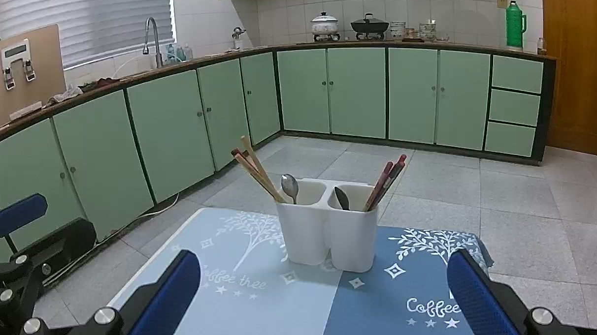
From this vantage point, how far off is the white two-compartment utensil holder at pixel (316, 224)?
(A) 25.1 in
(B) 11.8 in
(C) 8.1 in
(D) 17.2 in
(D)
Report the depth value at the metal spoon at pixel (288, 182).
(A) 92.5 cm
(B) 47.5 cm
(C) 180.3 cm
(B)
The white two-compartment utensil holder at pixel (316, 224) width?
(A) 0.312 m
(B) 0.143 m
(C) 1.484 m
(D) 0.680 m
(B)
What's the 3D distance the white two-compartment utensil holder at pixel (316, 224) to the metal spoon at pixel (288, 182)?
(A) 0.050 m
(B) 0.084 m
(B)
